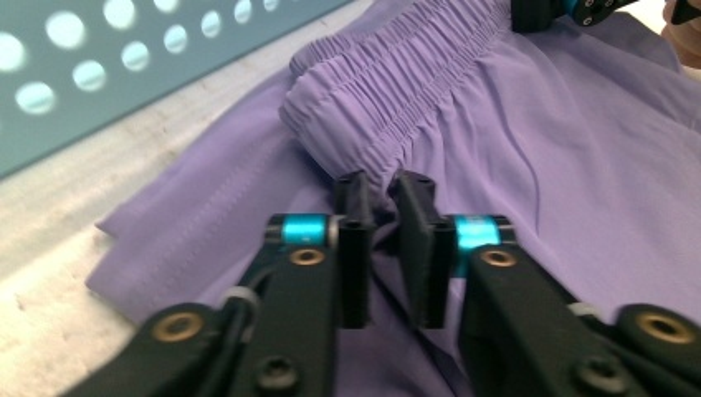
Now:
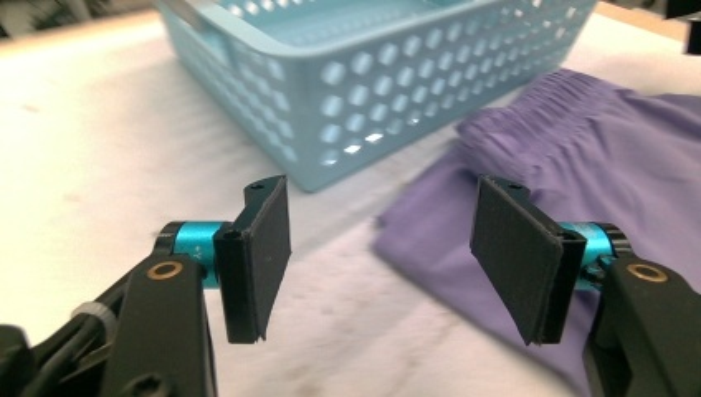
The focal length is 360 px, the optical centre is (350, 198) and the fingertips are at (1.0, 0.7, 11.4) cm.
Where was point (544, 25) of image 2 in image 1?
out of view
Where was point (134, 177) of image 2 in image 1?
out of view
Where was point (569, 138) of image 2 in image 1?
[449, 92]
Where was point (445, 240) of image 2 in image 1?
[215, 258]
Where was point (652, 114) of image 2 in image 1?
[559, 54]
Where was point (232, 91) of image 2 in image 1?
out of view
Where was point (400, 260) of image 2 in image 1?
[128, 305]
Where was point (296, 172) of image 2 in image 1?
out of view
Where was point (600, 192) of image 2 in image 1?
[485, 173]
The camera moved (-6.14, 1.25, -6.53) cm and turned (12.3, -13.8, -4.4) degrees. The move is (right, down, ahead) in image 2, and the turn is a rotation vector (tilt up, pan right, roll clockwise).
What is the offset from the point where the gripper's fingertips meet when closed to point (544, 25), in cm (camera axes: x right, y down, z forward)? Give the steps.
Match in image 1: out of view, so can't triangulate
Depth by eye ≈ 24.9 cm
Right of the camera ≈ 13.6 cm
Down from the camera ≈ -12.1 cm
From the fingertips = (right, down, depth) - fingertips = (13.6, -12.1, 24.9) - (1.0, 0.7, 11.4) = (12.6, -12.8, 13.5) cm
Between the fingers? no
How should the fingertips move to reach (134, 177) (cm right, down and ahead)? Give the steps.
Match in image 1: out of view, so can't triangulate
Depth by eye ≈ 19.8 cm
Right of the camera = (x - centre x) · depth / focal length = (134 - 350) · 19.8 / 360 = -11.9 cm
Down from the camera = (y - centre y) · depth / focal length = (177 - 198) · 19.8 / 360 = -1.2 cm
From the fingertips = (right, down, depth) - fingertips = (-11.9, -1.2, 19.8) - (1.0, 0.7, 11.4) = (-12.9, -1.9, 8.4) cm
Between the fingers? no
